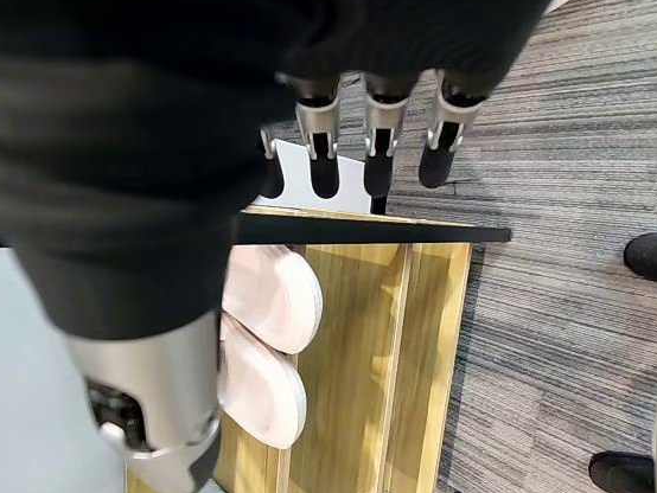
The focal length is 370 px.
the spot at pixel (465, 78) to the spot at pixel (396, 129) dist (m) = 0.079
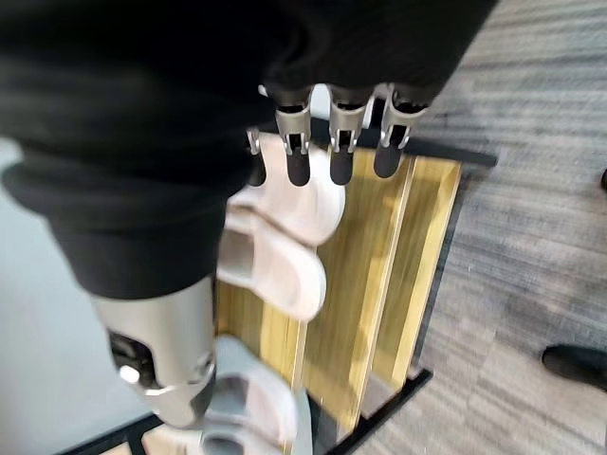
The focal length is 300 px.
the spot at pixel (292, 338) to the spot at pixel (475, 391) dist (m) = 0.503
